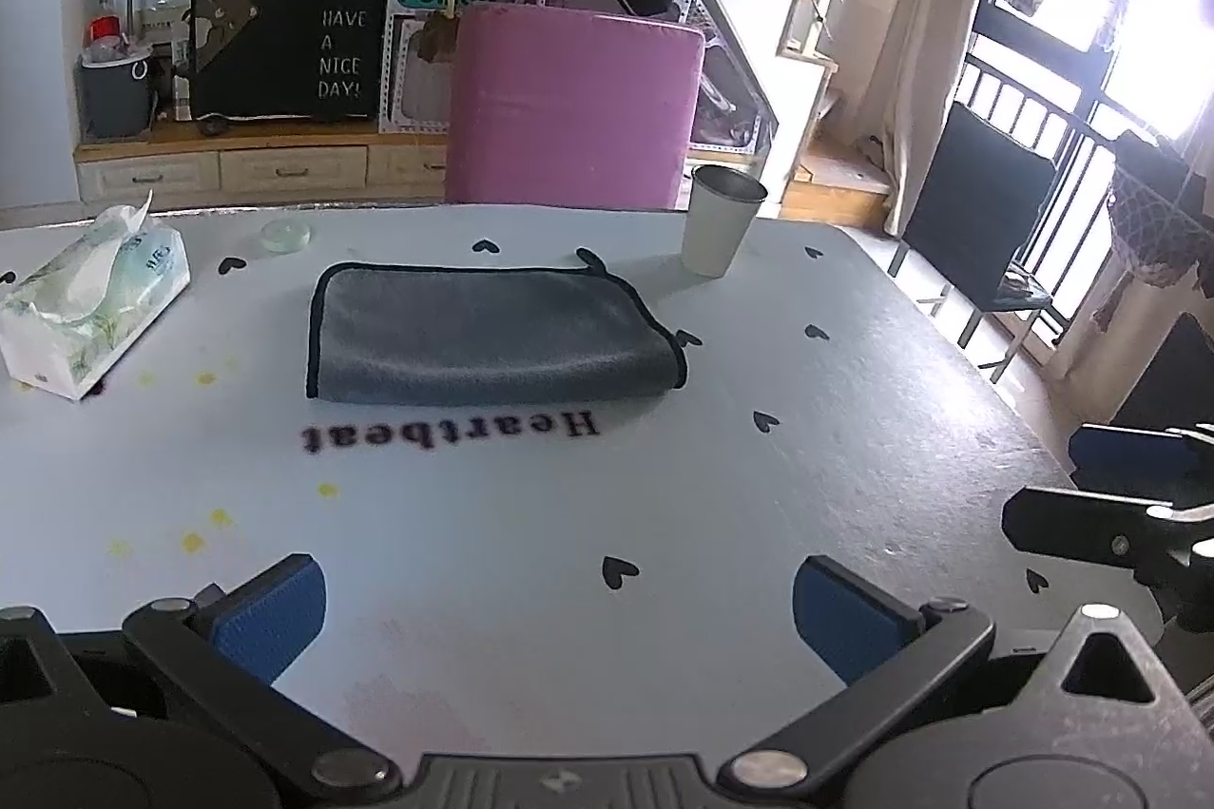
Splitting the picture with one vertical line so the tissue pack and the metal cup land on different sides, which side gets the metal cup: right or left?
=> Right.
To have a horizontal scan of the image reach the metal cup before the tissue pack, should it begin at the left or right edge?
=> Right.
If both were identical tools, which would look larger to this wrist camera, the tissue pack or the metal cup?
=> The tissue pack.
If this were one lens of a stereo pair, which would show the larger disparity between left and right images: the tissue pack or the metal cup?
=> The tissue pack.
